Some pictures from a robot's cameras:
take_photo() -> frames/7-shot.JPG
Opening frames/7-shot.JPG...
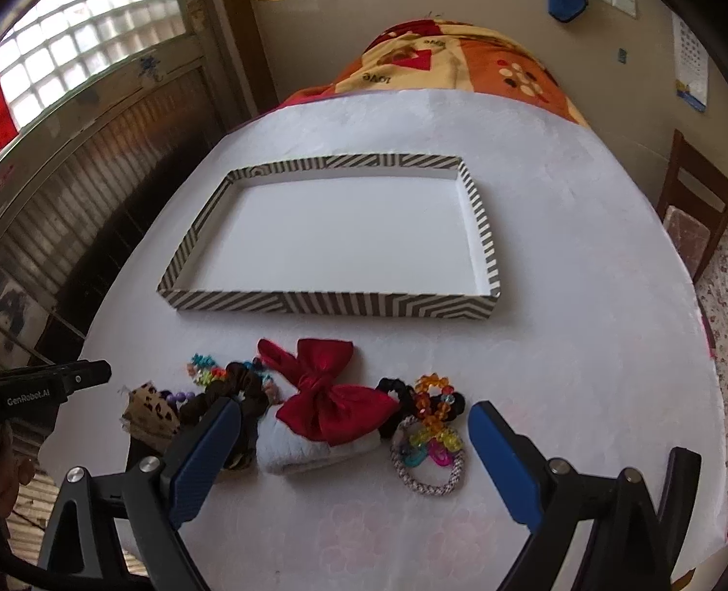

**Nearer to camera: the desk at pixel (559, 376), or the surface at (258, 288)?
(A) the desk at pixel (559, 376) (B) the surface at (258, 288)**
(A) the desk at pixel (559, 376)

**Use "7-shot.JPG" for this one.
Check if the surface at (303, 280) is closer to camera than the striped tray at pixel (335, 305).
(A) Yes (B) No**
(B) No

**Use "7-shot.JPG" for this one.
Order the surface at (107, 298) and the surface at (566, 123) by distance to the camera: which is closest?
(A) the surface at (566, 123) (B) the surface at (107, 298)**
(B) the surface at (107, 298)

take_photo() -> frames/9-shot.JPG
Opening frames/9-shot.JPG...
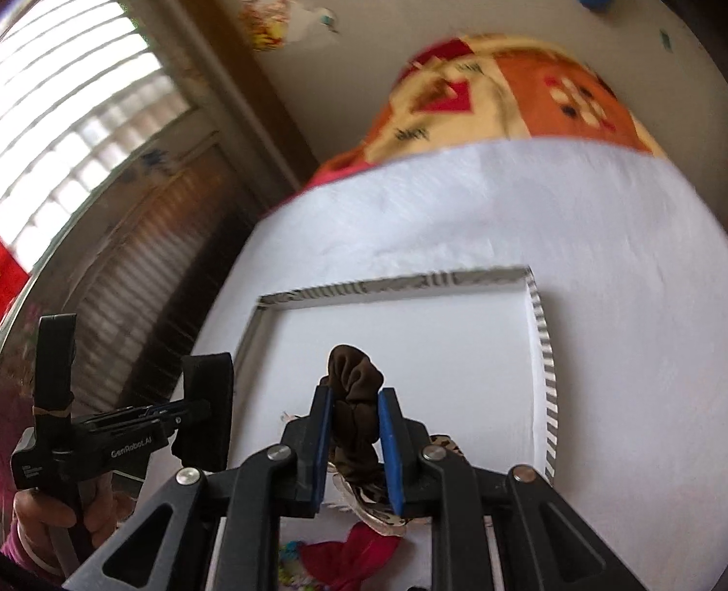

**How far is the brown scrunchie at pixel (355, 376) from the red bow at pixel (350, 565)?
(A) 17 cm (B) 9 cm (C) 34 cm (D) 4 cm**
(A) 17 cm

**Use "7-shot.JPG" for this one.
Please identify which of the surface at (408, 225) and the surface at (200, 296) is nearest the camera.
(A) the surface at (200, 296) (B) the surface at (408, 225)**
(A) the surface at (200, 296)

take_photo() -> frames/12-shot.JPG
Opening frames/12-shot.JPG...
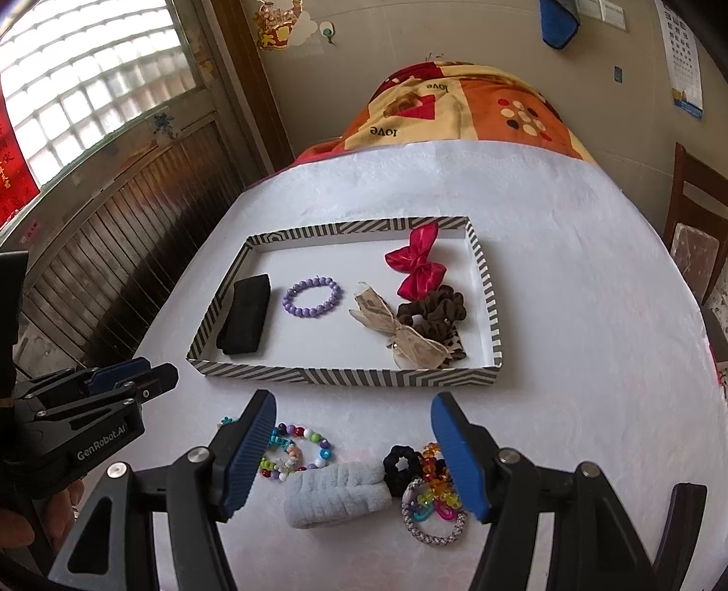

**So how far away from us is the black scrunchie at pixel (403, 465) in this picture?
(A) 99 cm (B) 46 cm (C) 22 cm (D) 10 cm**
(C) 22 cm

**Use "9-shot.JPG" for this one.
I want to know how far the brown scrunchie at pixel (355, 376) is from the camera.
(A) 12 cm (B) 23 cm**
(A) 12 cm

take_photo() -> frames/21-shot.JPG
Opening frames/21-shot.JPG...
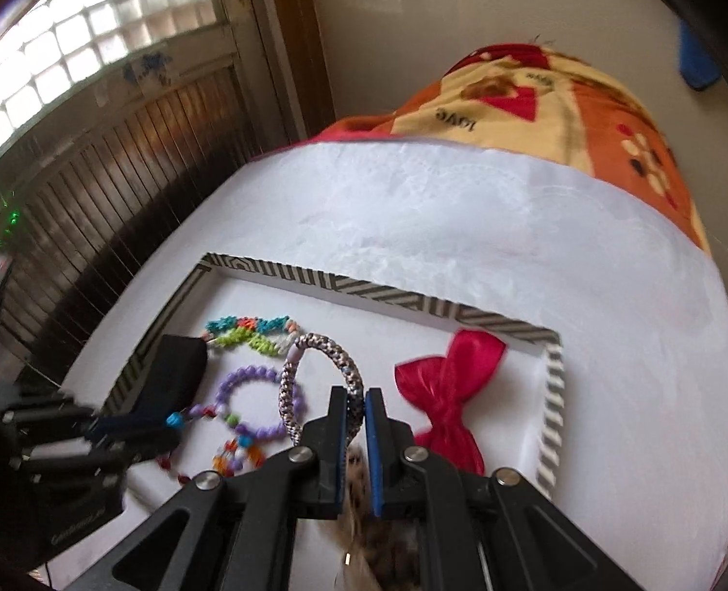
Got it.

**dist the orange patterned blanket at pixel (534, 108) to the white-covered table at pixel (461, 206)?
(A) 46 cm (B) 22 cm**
(B) 22 cm

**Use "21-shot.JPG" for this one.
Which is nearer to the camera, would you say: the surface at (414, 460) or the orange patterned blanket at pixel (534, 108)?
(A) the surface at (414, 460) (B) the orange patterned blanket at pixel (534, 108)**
(A) the surface at (414, 460)

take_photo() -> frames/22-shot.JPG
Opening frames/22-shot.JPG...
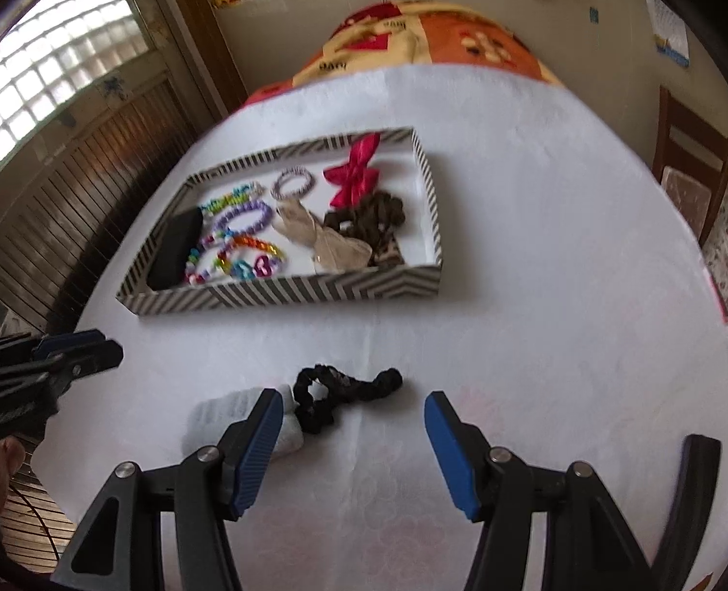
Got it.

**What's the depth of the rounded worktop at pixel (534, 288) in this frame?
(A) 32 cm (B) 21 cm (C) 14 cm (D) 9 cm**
(B) 21 cm

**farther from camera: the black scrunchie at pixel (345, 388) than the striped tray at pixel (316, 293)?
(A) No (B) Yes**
(A) No

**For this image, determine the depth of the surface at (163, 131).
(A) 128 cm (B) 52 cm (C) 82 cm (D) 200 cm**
(B) 52 cm

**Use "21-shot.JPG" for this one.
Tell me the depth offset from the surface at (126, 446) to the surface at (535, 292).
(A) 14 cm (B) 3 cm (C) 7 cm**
(A) 14 cm

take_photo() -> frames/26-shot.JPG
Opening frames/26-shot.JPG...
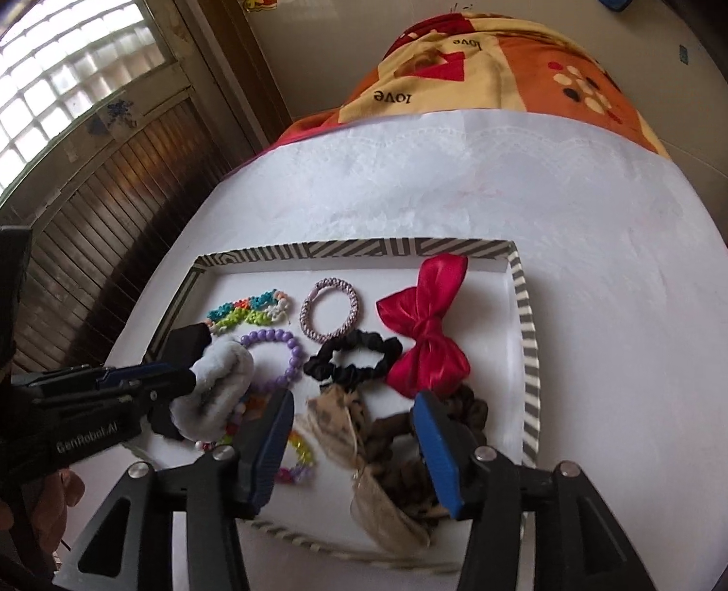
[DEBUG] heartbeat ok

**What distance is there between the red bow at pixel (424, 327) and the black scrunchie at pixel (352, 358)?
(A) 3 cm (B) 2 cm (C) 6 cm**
(C) 6 cm

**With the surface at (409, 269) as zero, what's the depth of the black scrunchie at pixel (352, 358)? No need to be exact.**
-4 cm.

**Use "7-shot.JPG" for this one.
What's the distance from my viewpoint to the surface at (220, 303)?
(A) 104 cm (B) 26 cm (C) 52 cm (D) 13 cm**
(B) 26 cm

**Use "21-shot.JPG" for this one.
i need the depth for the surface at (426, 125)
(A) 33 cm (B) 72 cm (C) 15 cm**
(A) 33 cm

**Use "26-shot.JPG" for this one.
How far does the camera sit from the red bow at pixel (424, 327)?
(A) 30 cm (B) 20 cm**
(B) 20 cm

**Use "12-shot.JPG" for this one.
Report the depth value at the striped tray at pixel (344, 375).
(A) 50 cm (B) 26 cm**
(B) 26 cm

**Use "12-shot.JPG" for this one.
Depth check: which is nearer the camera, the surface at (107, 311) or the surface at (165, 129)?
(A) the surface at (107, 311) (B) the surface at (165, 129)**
(A) the surface at (107, 311)

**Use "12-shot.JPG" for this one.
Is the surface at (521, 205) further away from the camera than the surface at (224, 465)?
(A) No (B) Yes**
(B) Yes

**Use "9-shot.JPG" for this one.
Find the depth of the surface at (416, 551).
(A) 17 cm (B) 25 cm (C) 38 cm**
(A) 17 cm

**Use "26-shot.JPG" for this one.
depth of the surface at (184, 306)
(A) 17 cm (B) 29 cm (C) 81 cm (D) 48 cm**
(B) 29 cm

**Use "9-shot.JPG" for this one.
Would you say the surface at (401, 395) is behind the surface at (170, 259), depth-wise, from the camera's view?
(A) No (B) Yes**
(A) No

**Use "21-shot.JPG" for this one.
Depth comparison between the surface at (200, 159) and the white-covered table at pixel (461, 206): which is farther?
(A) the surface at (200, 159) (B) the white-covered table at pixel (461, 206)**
(A) the surface at (200, 159)

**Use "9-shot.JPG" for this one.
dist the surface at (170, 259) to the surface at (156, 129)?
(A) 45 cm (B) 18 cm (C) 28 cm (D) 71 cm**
(C) 28 cm

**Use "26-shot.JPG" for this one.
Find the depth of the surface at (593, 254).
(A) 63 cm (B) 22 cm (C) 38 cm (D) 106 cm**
(B) 22 cm

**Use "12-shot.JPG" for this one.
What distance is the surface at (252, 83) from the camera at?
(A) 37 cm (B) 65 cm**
(B) 65 cm

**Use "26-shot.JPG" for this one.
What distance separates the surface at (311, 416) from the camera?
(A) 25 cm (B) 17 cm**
(B) 17 cm

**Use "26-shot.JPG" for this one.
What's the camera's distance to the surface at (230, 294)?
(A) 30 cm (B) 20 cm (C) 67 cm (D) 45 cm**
(A) 30 cm

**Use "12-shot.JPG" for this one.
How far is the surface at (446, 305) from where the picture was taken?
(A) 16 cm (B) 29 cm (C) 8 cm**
(B) 29 cm

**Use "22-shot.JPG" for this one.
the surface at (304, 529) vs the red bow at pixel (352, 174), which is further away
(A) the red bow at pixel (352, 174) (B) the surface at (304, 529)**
(A) the red bow at pixel (352, 174)

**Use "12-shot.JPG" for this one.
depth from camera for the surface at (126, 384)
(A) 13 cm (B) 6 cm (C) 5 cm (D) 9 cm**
(A) 13 cm

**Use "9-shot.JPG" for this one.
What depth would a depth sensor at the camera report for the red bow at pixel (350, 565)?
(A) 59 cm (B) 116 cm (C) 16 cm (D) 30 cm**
(C) 16 cm

